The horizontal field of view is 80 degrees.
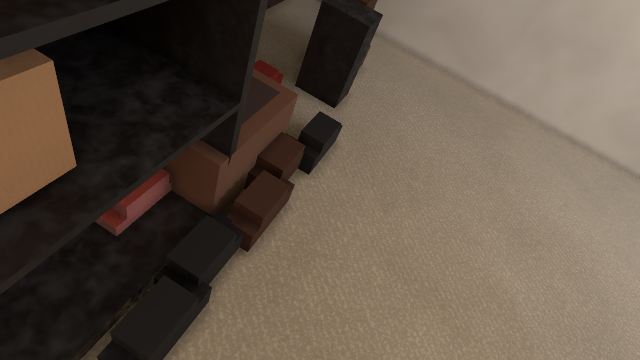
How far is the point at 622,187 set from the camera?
7.111 ft

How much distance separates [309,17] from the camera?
2.325m

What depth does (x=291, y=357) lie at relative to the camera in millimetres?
1018

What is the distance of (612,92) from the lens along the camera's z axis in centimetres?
210.0

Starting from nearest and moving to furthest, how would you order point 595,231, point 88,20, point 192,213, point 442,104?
point 88,20 < point 192,213 < point 595,231 < point 442,104

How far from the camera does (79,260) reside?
962mm

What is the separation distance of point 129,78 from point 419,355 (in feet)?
3.509

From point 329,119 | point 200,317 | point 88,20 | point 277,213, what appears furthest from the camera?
point 329,119

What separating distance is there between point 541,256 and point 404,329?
78.6 centimetres

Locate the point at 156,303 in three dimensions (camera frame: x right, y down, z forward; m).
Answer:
(-0.371, 0.280, 0.867)

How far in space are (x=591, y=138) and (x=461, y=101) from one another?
824 mm

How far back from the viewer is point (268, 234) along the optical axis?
1.242 m

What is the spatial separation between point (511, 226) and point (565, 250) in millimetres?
260

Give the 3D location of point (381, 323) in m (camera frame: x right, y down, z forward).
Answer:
(0.187, 0.437, 1.163)

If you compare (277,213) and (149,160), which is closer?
(149,160)

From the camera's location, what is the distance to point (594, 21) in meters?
1.953

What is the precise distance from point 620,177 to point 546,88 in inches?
26.72

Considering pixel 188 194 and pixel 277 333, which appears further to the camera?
pixel 188 194

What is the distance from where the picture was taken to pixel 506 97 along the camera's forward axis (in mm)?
2357

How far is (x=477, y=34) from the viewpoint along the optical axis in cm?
222.2

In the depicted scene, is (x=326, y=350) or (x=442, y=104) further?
(x=442, y=104)

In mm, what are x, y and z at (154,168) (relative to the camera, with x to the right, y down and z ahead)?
(-304, -21, 703)

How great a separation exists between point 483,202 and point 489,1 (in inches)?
46.20
